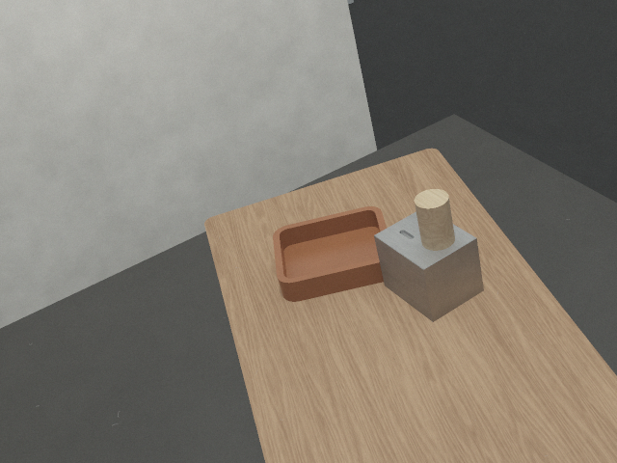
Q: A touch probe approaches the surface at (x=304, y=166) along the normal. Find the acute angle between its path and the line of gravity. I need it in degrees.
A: 90
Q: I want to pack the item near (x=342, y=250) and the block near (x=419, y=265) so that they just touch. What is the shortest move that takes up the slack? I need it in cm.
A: 0.4
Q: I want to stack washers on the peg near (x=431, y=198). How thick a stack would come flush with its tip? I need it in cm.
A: 4.4
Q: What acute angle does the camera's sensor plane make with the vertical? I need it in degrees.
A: 34
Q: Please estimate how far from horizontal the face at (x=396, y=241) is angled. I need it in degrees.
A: 0
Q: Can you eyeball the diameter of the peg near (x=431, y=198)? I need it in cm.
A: 2.9
